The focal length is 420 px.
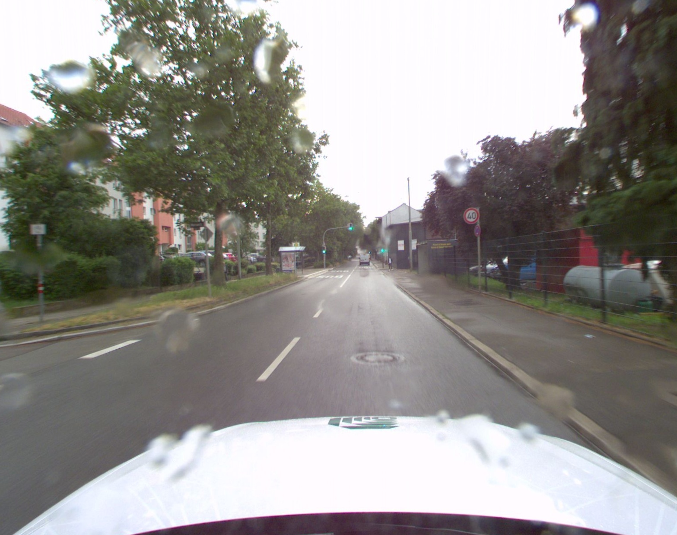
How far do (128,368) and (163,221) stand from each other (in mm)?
66471

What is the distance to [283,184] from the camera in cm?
2555

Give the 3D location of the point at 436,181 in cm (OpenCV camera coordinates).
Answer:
(405, -349, 1700)

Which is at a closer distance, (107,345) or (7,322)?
(107,345)

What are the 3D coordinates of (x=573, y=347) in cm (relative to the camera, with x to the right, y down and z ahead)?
(351, 118, 613)

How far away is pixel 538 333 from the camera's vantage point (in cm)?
730

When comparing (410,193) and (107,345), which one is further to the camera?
(410,193)

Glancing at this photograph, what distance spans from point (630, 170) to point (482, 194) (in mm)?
8409

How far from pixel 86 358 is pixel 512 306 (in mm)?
9657

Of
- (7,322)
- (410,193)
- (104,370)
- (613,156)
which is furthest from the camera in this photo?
(410,193)

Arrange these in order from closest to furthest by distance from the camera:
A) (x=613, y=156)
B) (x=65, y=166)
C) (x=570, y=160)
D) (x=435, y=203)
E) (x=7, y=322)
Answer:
(x=613, y=156), (x=570, y=160), (x=7, y=322), (x=435, y=203), (x=65, y=166)

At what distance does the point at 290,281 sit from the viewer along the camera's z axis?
1093 inches

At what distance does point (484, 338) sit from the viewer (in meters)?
7.30

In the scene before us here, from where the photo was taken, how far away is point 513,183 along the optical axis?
601 inches

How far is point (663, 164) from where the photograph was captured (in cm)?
701

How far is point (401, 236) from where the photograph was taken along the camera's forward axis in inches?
2079

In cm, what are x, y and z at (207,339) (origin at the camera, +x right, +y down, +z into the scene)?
(-266, 143, 872)

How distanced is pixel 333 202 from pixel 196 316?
189 feet

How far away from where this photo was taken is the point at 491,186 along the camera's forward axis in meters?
17.1

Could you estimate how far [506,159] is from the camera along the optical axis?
51.6ft

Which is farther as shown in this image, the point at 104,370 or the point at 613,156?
the point at 613,156

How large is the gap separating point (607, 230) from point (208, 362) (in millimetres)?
7389

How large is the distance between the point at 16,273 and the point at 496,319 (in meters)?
16.8
